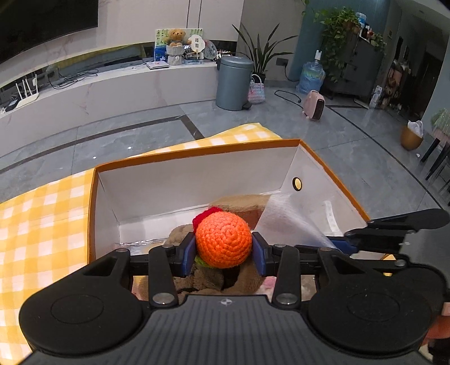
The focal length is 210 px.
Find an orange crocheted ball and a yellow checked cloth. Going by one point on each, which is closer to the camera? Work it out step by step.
Orange crocheted ball: pixel (222, 235), depth ≈ 12.1 cm
Yellow checked cloth: pixel (60, 232), depth ≈ 24.9 cm
Compare the depths: 12.1 < 24.9
Closer: orange crocheted ball
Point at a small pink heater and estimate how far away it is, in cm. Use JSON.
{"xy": [314, 103], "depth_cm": 149.2}
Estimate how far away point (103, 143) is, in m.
1.098
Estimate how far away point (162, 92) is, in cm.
138.8
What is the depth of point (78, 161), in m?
0.965
